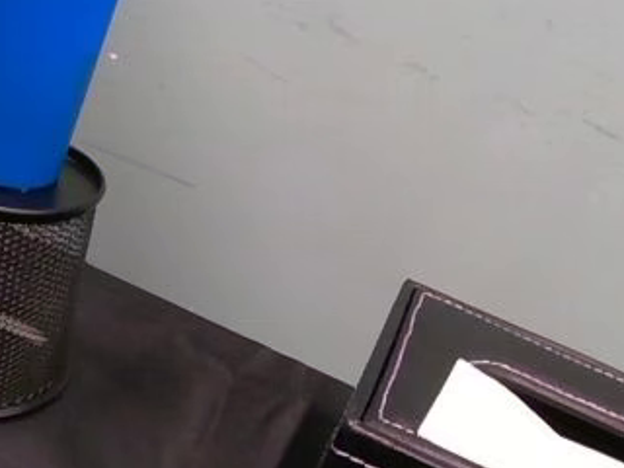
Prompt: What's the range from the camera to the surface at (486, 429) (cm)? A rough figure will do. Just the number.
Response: 24

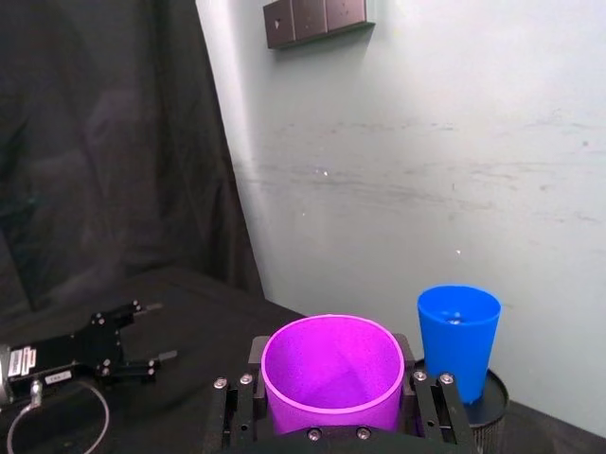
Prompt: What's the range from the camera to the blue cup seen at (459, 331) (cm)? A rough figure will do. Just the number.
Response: 27

